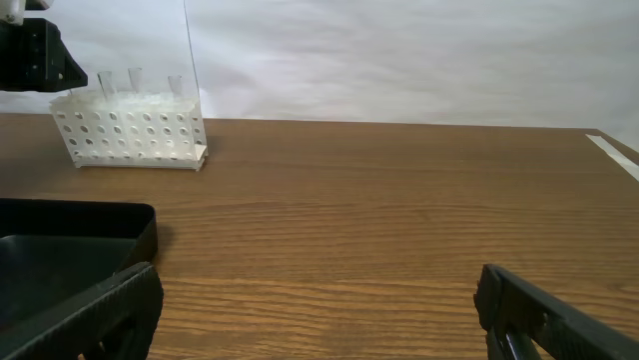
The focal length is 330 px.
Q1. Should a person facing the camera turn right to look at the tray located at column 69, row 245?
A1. yes

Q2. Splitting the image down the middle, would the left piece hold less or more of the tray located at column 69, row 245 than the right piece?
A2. more

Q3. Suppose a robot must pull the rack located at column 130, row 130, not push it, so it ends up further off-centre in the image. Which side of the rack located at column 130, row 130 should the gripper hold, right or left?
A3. left

